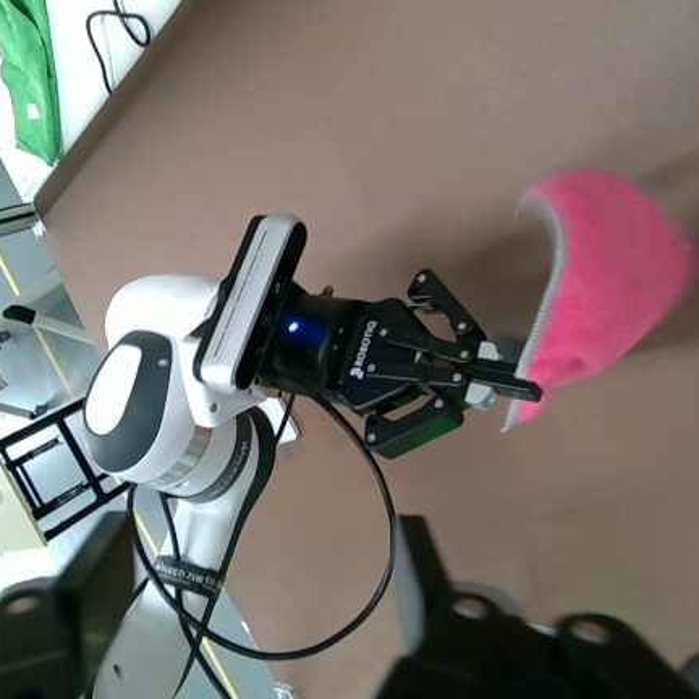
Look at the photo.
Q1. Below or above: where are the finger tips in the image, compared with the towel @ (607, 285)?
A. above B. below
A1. B.

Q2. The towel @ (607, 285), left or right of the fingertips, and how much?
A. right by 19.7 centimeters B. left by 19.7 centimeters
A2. A.

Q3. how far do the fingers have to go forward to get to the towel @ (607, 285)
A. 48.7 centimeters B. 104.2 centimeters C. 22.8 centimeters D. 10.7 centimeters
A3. C.

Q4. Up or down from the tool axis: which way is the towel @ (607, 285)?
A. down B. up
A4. B.

